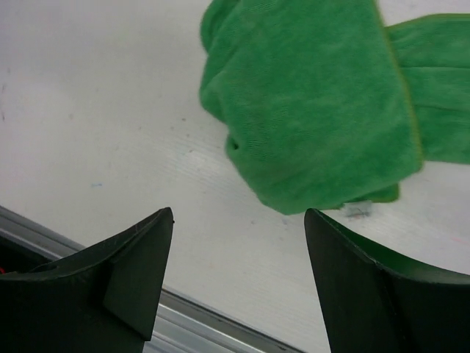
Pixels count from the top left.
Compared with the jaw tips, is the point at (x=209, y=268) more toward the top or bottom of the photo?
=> Bottom
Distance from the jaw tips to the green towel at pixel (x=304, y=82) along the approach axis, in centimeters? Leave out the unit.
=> 13.1
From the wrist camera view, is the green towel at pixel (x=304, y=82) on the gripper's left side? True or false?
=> False
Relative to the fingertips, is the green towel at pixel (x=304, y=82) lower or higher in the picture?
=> Higher
